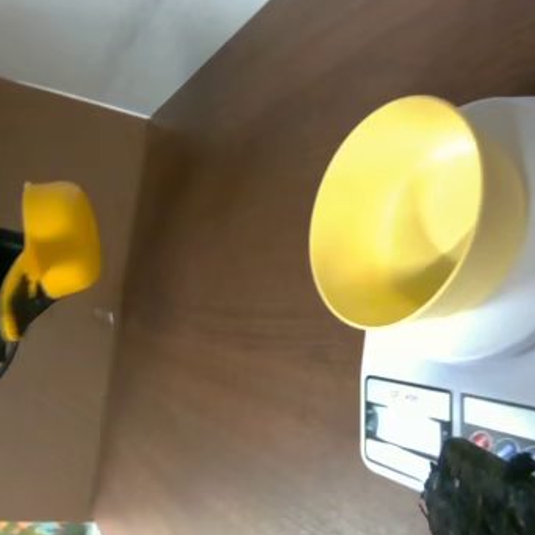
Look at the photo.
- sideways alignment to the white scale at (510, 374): right by 15.3cm
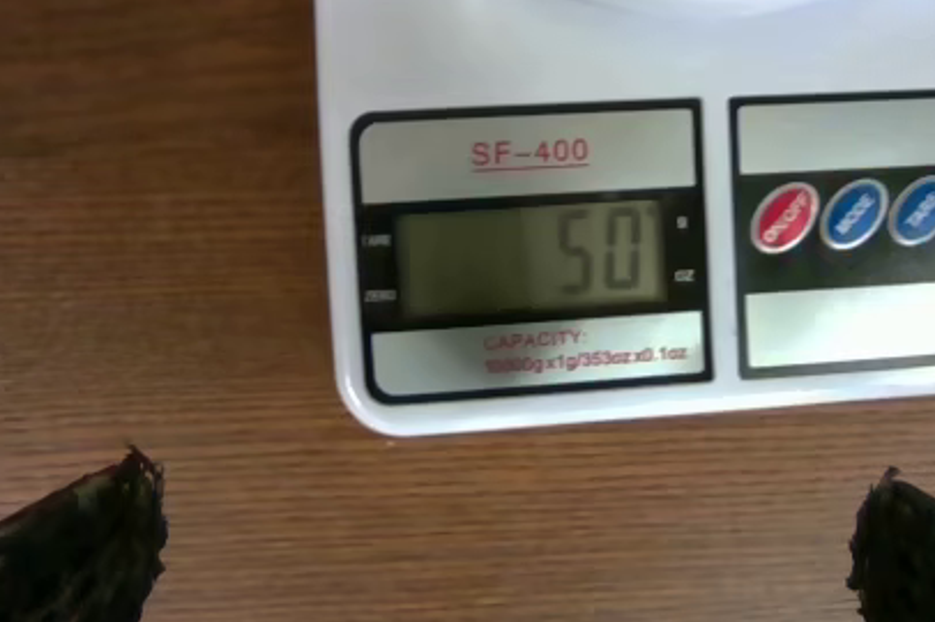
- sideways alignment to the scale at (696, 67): right by 3.5cm
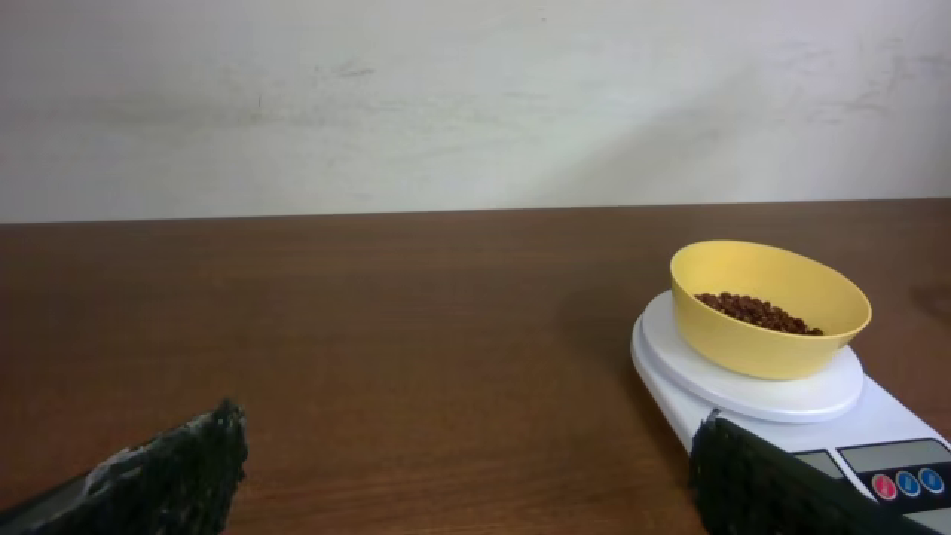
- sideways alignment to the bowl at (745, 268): right by 20.9cm
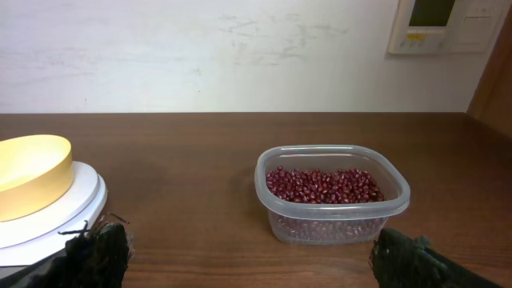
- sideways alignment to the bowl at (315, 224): right by 6.3cm
